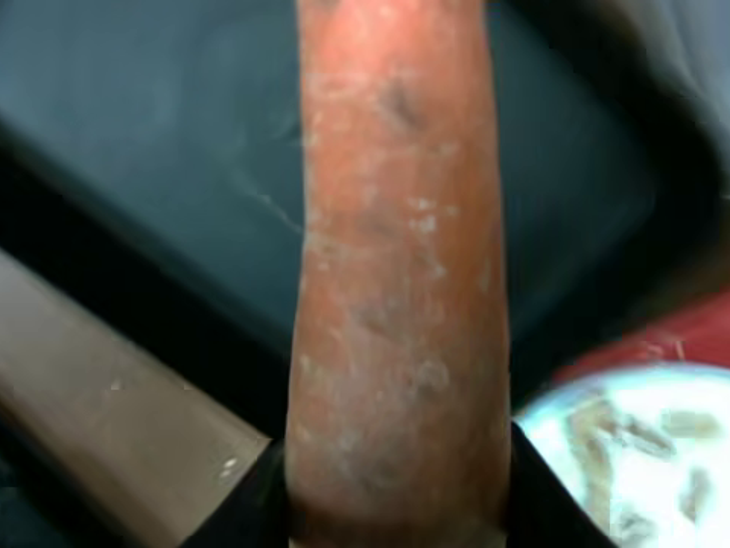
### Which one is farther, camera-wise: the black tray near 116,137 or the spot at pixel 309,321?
the black tray near 116,137

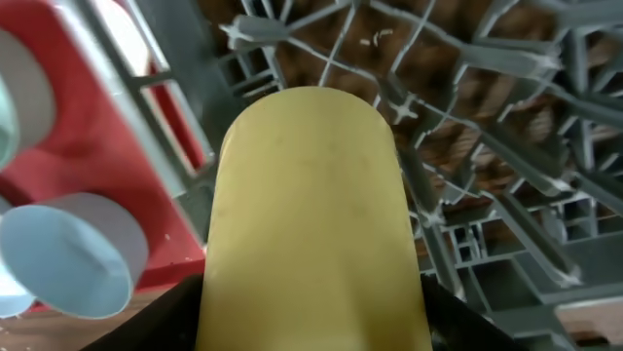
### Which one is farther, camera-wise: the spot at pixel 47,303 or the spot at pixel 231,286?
the spot at pixel 47,303

